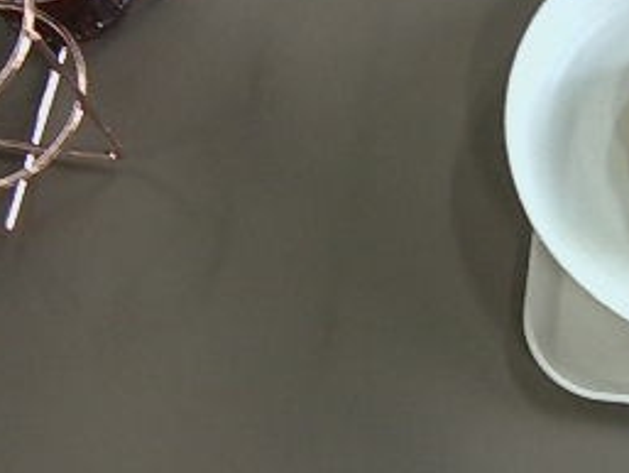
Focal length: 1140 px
**Report the depth value at point [412, 273]. (in mm)**
496 mm

**Range to point [385, 158], in mm?**
515 mm

**Using depth, how far is point [409, 452] from point [265, 62], in mm?**
194 mm

**Measure point [140, 246] to point [412, 273], straight line. (in mm)**
122 mm

**What depth would a depth sensor at the camera report for point [409, 452], in mm?**
472 mm

**the depth at point [30, 221], in mm?**
530 mm

**What distance is there between point [30, 221] and point [177, 405], in mm?**
111 mm

**At what distance from the camera does point [140, 246] appear, in mm?**
519 mm

